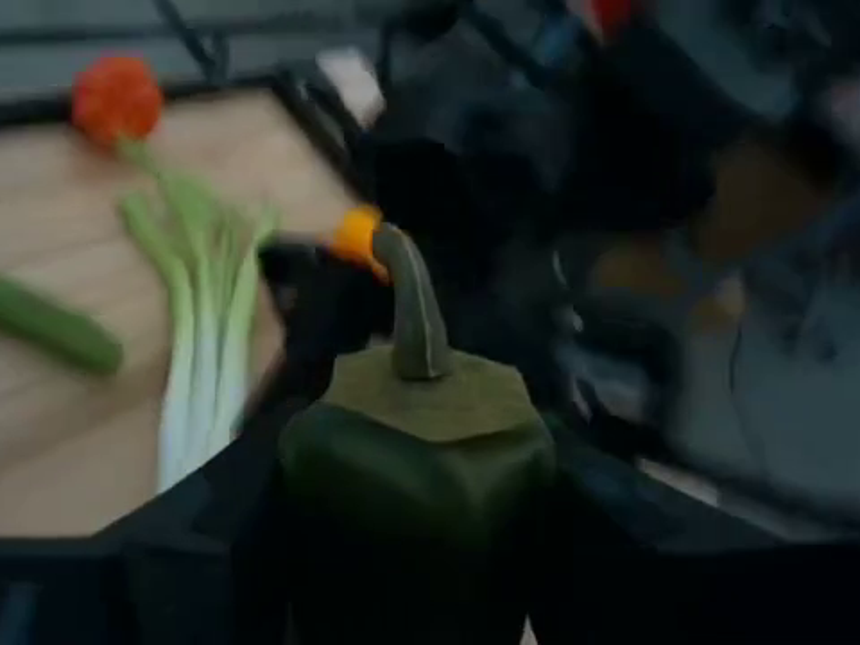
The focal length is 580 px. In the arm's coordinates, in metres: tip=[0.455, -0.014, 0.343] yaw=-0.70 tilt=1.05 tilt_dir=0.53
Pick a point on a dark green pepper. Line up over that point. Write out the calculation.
Dark green pepper: pixel (418, 470)
Spot straight below the gripper: (401, 428)
Gap right in the picture ≈ -0.016 m (measured in the arm's xy plane; from this camera angle, the point appears right of the landing spot)
Gap up in the picture ≈ -0.020 m
Picture right, in the arm's axes = (cos(yaw), sin(yaw)) = (cos(-0.70), sin(-0.70)) = (0.765, -0.644)
Picture up, in the arm's axes = (-sin(yaw), cos(yaw)) = (0.644, 0.765)
Move = gap right × picture right + gap up × picture up = -0.016 × (0.765, -0.644) + (-0.020) × (0.644, 0.765) = (-0.025, -0.005) m
Goal = tip + move = (0.455, -0.014) + (-0.025, -0.005) = (0.430, -0.019) m
Length of the move = √((-0.025)² + (-0.005)²) = 0.025 m
Lined up before the move (within 0.02 m)? 0.025 ≥ 0.02, so no
